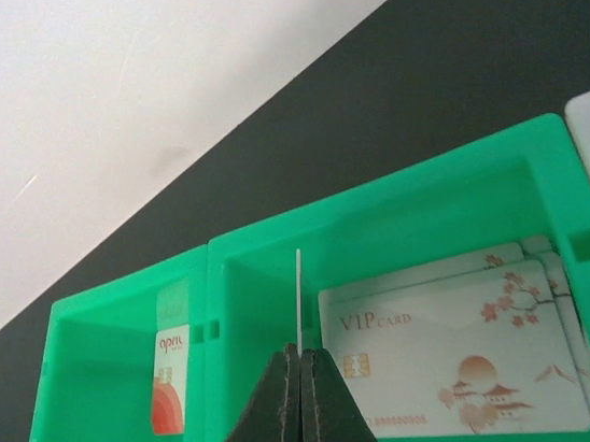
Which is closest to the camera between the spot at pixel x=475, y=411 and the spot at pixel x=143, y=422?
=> spot at pixel x=475, y=411
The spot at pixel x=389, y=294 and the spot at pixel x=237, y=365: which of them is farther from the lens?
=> spot at pixel x=389, y=294
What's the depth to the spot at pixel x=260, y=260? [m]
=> 0.15
